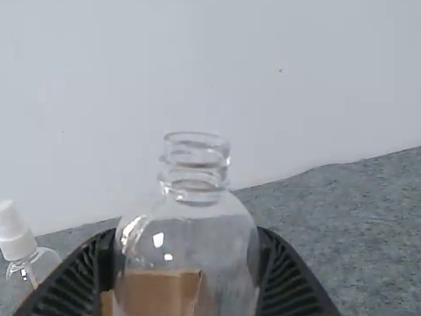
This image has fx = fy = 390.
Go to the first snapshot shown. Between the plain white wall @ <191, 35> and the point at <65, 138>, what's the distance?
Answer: 19.1 centimeters.
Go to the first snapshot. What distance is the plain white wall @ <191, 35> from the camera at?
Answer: 41.0 centimeters.
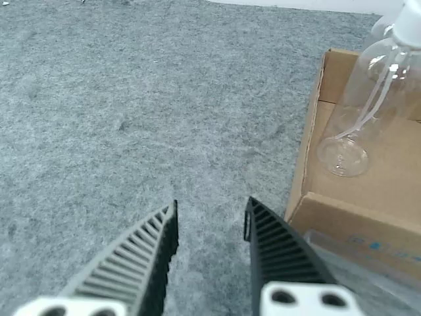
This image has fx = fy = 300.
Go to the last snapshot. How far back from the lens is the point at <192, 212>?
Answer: 23.3 centimeters.
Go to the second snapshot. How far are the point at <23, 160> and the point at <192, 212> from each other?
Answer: 16.0 centimeters.
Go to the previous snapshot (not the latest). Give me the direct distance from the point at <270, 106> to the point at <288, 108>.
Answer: 2.1 centimeters.
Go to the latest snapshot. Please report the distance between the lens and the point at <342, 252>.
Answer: 20.5 centimeters.
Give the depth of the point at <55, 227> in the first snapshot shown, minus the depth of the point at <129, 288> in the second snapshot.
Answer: 44.2 centimeters.
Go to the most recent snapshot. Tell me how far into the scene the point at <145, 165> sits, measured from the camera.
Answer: 25.8 centimeters.
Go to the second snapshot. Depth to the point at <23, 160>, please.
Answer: 26.4 centimeters.
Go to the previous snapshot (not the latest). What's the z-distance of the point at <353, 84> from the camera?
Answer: 44.3 centimeters.
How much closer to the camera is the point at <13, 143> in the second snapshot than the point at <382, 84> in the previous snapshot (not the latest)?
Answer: 17.1 centimeters.
